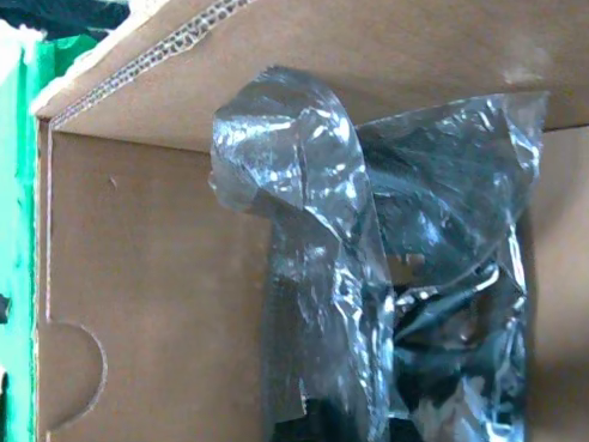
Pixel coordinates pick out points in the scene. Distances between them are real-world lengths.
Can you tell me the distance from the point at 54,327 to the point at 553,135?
0.229 m

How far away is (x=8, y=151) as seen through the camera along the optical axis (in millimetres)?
1019

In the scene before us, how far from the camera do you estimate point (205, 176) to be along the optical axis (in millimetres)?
251

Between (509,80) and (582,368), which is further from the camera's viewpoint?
(582,368)

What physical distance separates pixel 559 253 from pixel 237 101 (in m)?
0.143

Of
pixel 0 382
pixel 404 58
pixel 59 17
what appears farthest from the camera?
pixel 59 17

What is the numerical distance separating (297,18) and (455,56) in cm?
4.6

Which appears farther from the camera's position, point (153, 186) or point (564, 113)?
point (153, 186)

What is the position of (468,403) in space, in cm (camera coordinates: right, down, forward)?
(7.5, 7.8, 19.6)

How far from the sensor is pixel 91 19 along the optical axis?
2130 millimetres

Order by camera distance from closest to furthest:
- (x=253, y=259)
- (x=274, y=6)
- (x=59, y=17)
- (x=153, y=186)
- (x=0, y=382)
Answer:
(x=274, y=6)
(x=153, y=186)
(x=253, y=259)
(x=0, y=382)
(x=59, y=17)

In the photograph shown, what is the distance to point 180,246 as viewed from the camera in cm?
24.0

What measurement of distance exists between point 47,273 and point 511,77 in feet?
0.634

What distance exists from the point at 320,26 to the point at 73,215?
0.150 meters

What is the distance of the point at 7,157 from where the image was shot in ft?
3.390

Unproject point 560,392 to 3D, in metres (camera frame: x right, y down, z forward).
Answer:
(0.111, 0.071, 0.188)

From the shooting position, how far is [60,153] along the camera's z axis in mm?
206

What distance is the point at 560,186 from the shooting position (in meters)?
0.192

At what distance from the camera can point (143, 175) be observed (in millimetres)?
229

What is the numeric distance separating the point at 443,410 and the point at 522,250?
0.078 m

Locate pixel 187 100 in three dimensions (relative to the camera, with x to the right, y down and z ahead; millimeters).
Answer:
(-36, -41, 162)

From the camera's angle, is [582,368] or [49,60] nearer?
[582,368]

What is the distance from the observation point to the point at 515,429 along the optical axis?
0.194m
